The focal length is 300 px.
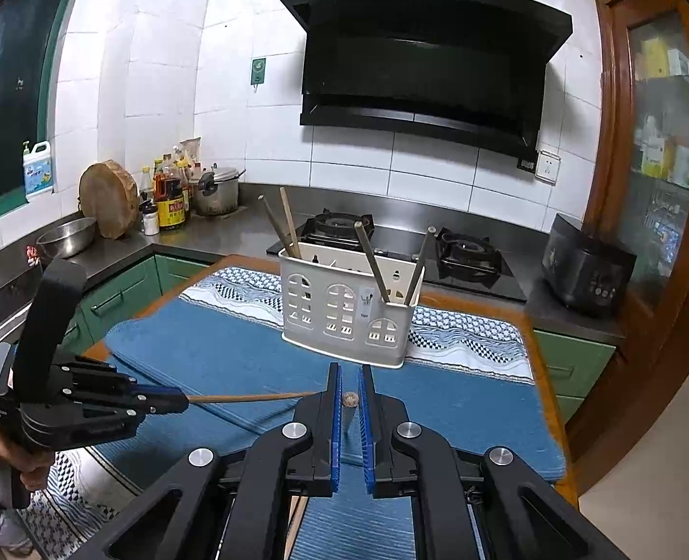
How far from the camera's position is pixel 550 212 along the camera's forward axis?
97.9cm

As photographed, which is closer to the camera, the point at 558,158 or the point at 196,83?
the point at 558,158

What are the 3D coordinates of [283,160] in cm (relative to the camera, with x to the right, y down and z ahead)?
(-25.9, -51.4, 119.7)

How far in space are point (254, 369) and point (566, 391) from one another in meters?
0.89

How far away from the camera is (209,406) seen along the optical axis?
319mm

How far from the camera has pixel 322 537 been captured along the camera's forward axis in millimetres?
201

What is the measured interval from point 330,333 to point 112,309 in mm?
788

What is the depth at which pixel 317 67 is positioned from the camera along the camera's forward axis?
3.001 feet

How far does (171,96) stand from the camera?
1008mm

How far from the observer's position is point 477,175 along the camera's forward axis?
40.07 inches

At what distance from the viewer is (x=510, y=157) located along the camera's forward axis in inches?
37.38

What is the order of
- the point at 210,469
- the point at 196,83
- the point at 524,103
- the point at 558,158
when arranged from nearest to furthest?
the point at 210,469 < the point at 524,103 < the point at 558,158 < the point at 196,83

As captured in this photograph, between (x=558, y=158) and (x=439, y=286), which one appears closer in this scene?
(x=439, y=286)

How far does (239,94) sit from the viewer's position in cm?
110.9

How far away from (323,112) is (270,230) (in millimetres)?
500

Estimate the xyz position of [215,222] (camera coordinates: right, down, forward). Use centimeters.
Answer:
(-50.2, -22.9, 108.6)

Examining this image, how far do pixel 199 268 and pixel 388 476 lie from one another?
927 millimetres

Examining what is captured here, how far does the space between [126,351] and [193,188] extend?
36.35 inches

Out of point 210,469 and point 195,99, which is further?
point 195,99

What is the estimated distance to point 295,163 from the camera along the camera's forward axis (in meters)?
1.19

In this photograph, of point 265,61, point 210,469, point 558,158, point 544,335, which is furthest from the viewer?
point 265,61

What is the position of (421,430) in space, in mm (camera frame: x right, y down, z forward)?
(23, 43, 77)

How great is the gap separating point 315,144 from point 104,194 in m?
0.86
